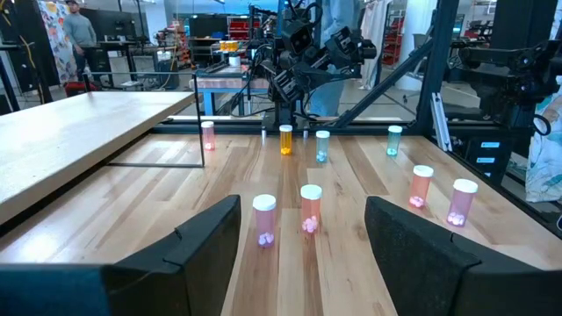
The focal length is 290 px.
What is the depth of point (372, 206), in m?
0.100
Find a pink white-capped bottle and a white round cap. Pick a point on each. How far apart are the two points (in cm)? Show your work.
Pink white-capped bottle: at (311, 191), depth ≈ 36.0 cm
White round cap: at (465, 185), depth ≈ 37.2 cm
Difference across the image ≈ 20.5 cm
Depth difference = 37.2 - 36.0 = 1.2 cm
Straight-line distance = √(difference across the image² + depth difference²) = √(20.5² + 1.2²) = 20.5 cm
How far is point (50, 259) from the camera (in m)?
0.338
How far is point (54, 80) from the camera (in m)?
3.858
